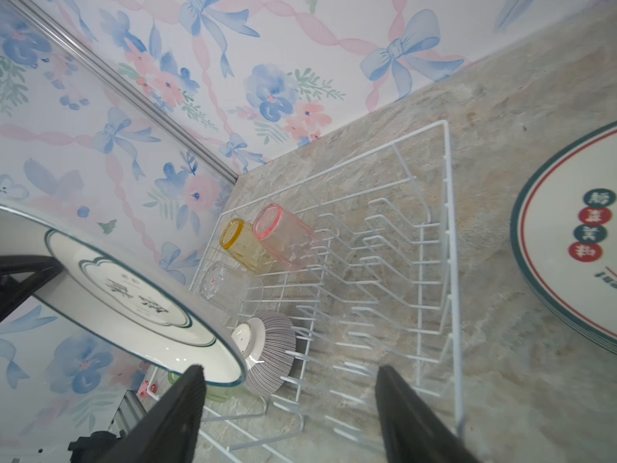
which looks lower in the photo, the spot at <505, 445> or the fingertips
The spot at <505, 445> is lower in the photo.

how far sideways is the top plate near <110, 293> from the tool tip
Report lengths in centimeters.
The side offset from the fingertips to the top plate near <110, 293> works out to 13.1 cm to the left.

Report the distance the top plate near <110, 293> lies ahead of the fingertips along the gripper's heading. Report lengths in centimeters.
Looking down the gripper's axis, the fingertips are behind the top plate near <110, 293> by 9.3 cm.

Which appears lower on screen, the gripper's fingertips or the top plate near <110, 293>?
The gripper's fingertips are lower in the image.

